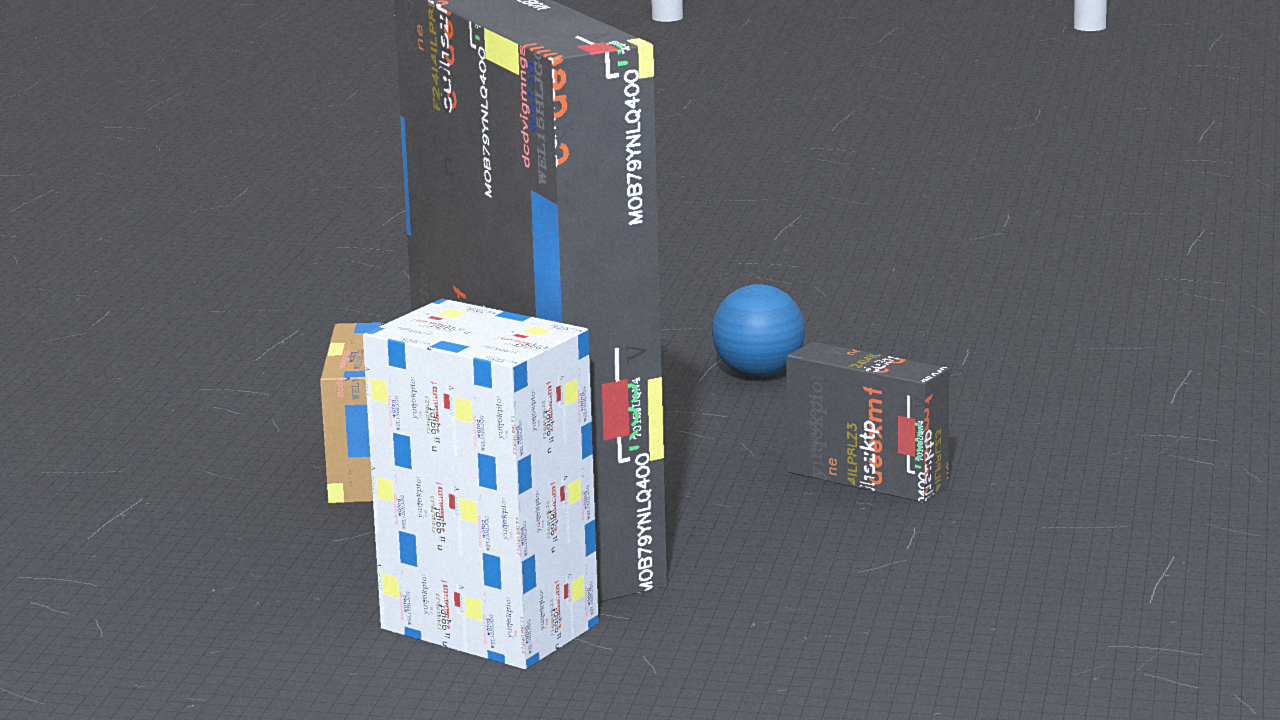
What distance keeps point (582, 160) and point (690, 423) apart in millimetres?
346

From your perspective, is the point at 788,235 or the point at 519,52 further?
the point at 788,235

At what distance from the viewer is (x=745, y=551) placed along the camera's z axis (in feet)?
5.161

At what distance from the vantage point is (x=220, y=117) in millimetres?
2423

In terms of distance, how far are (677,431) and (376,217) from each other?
0.487 metres

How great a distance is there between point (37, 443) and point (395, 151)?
2.053 feet

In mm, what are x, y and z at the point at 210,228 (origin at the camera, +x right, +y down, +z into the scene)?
(-308, -94, 2138)

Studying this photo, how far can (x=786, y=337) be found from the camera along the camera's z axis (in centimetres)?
179.1

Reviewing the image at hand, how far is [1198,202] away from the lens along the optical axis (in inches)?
83.97

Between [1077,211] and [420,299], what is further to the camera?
[1077,211]

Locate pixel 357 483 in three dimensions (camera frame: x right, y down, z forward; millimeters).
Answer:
(-156, 68, 1646)

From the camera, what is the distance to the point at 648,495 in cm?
151.1

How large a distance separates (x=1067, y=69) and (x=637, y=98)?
112.0 cm

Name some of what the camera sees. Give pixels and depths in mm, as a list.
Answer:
- box (868, 421): 1632 mm

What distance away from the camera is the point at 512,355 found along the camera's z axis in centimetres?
140.5

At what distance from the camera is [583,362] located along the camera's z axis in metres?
1.441

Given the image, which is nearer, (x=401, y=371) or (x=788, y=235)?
(x=401, y=371)

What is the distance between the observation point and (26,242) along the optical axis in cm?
211.8
